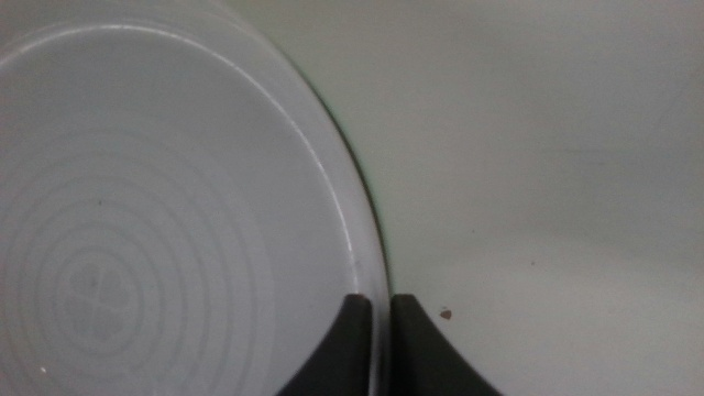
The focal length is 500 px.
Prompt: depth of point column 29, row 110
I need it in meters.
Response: Somewhere near 0.155 m.

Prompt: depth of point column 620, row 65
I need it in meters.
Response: Somewhere near 0.132 m.

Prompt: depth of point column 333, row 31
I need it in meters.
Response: Somewhere near 0.145 m.

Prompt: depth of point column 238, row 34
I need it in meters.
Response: Somewhere near 0.148 m.

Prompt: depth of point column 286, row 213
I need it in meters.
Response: Somewhere near 0.140 m.

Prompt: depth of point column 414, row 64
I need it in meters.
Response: Somewhere near 0.141 m.

